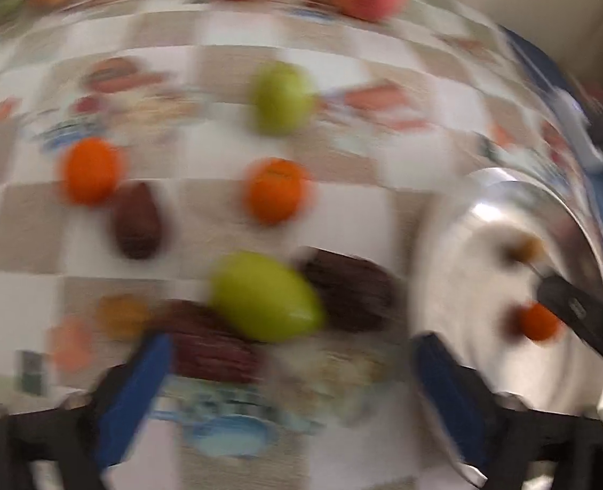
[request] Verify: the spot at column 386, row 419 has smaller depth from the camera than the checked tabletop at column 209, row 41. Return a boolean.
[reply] True
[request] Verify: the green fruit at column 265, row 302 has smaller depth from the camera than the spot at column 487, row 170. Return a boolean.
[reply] True
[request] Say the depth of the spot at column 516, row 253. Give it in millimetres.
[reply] 221mm.
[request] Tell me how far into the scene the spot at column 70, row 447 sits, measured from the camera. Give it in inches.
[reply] 1.9in.
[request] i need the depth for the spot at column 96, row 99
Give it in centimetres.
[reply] 18.7cm.
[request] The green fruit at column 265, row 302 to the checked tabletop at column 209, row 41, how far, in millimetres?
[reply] 215mm.
